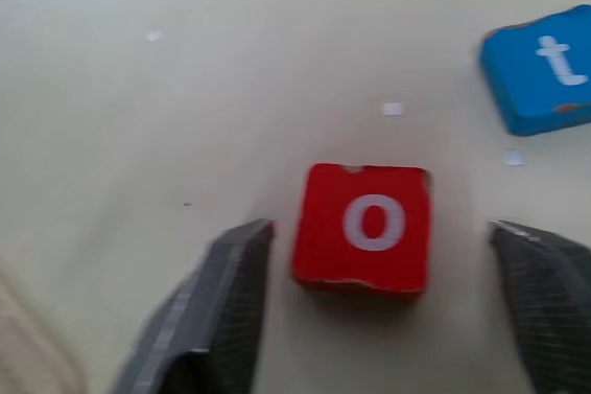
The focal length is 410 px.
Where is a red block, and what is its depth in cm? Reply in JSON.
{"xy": [364, 225], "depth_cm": 9.4}
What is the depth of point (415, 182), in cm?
9.7
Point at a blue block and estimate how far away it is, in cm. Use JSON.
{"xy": [560, 73], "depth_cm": 10.6}
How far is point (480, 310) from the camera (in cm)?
9.3
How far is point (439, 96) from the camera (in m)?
0.118
